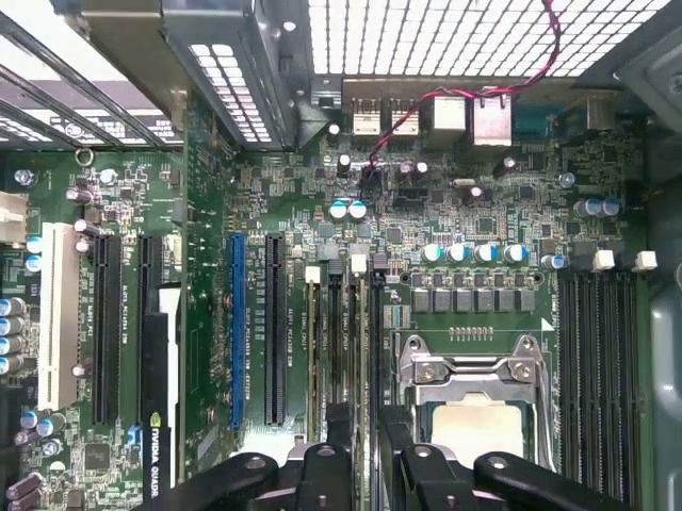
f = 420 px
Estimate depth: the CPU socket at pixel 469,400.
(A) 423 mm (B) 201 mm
B
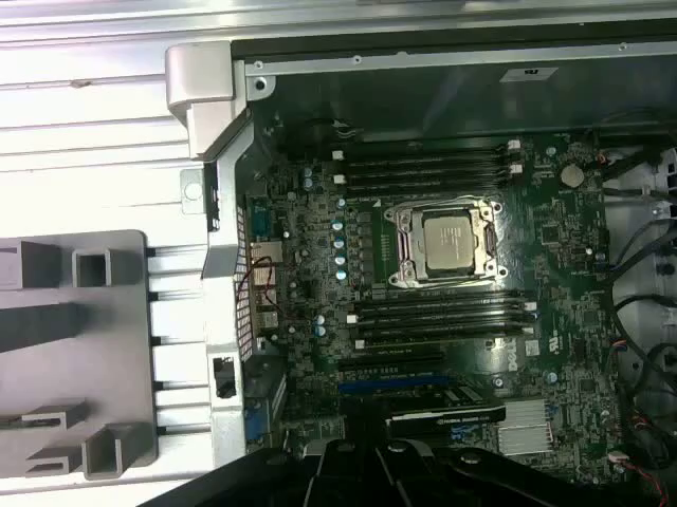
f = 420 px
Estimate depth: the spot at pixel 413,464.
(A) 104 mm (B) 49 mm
A
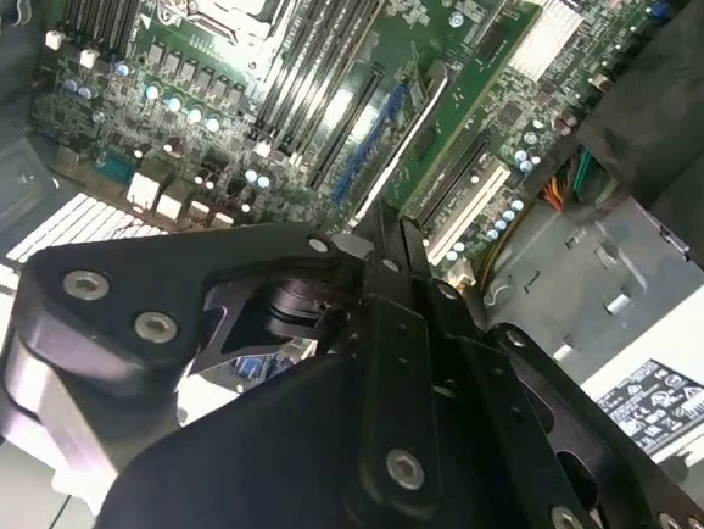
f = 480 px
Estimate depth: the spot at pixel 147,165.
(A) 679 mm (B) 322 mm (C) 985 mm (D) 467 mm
B
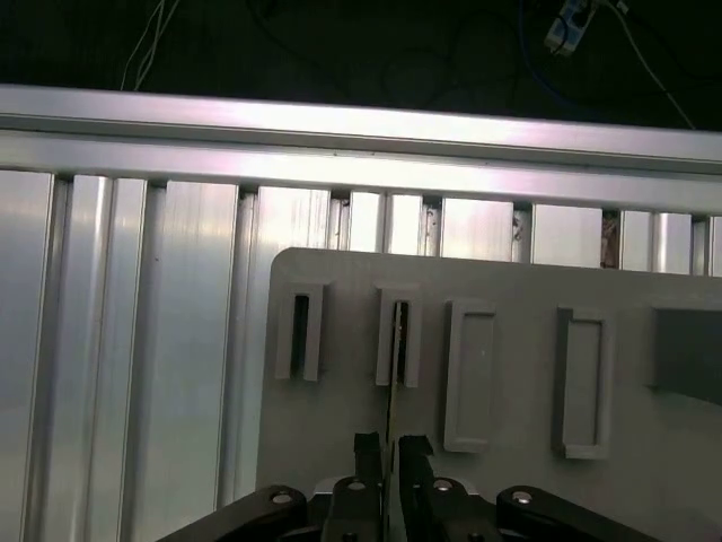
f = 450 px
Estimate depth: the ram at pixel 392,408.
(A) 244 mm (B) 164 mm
B
